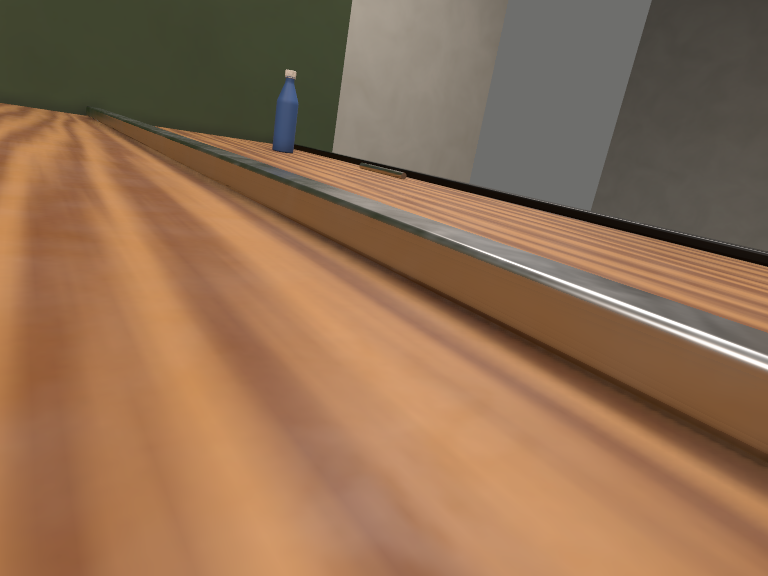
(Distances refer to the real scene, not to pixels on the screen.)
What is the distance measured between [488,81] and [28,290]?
179.92 inches

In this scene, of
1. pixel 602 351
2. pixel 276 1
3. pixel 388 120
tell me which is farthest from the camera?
pixel 388 120

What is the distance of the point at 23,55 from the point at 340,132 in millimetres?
2354

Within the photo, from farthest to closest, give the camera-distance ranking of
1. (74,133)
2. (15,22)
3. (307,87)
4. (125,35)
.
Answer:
1. (307,87)
2. (125,35)
3. (15,22)
4. (74,133)

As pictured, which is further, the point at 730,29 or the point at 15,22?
the point at 730,29

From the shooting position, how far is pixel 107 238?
0.24m

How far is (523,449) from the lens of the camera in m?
0.12

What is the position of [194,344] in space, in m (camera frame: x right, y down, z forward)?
(-0.059, 0.018, 0.150)

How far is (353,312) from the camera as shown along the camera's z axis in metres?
0.20

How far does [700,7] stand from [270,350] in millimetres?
7415

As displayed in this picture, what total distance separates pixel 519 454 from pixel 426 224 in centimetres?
17.0

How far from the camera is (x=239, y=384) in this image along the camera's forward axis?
13.1cm

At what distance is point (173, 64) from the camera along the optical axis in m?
1.59

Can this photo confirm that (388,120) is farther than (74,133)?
Yes

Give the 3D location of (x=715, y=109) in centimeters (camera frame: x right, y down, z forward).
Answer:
(383.6, -206.6, 554.0)

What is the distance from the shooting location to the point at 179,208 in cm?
35.0

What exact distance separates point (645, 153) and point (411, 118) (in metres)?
3.92

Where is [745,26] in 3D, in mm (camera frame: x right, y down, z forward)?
(3989, -2886, 5283)

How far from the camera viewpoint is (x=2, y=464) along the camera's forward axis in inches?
3.55

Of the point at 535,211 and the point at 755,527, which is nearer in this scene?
the point at 755,527

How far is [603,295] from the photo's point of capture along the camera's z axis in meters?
0.18

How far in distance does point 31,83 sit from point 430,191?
1294mm

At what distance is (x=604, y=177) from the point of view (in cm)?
662.9
